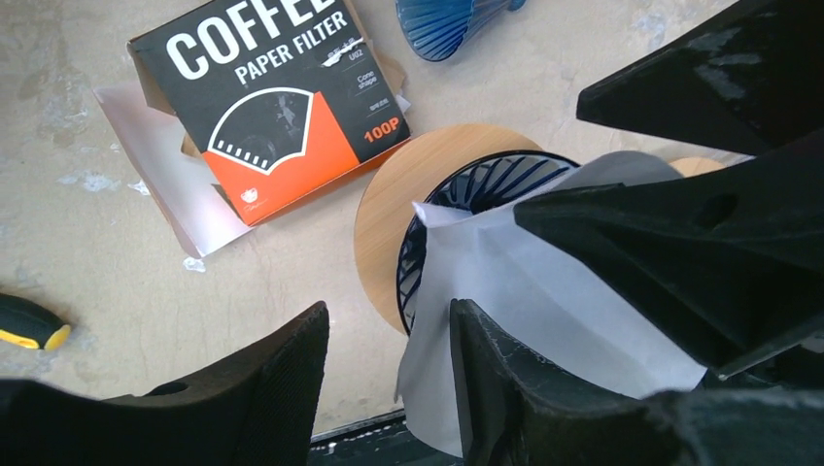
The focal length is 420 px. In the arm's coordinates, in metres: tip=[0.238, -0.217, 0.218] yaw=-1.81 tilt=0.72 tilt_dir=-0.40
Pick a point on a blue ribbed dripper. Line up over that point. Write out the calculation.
Blue ribbed dripper: pixel (486, 180)
Spot straight below the gripper: (383, 267)
Gap right in the image ≈ 0.045 m
Gap up in the image ≈ 0.044 m
Image right, in the arm's axes = (cos(yaw), sin(yaw)) = (cos(-1.81), sin(-1.81)) = (-0.237, -0.972)
Image up, in the arm's axes = (-sin(yaw), cos(yaw)) = (0.972, -0.237)
Move = gap right × image right + gap up × image up = 0.045 × (-0.237, -0.972) + 0.044 × (0.972, -0.237) = (0.032, -0.054) m
Target = tip + move = (0.238, -0.217) + (0.032, -0.054) = (0.270, -0.271) m
Distance to move = √(0.032² + (-0.054)²) = 0.063 m
Lined up already (within 0.02 m)? 0.063 ≥ 0.02, so no
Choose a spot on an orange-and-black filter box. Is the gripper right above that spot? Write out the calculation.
Orange-and-black filter box: pixel (277, 107)
Spot straight below the gripper: (383, 267)
Gap right in the image ≈ -0.064 m
Gap up in the image ≈ 0.092 m
Image right, in the arm's axes = (cos(yaw), sin(yaw)) = (cos(-1.81), sin(-1.81)) = (-0.237, -0.972)
Image up, in the arm's axes = (-sin(yaw), cos(yaw)) = (0.972, -0.237)
Move = gap right × image right + gap up × image up = -0.064 × (-0.237, -0.972) + 0.092 × (0.972, -0.237) = (0.105, 0.040) m
Target = tip + move = (0.238, -0.217) + (0.105, 0.040) = (0.343, -0.177) m
Distance to move = √(0.105² + 0.040²) = 0.112 m
Lined up (within 0.02 m)? 0.112 ≥ 0.02, so no
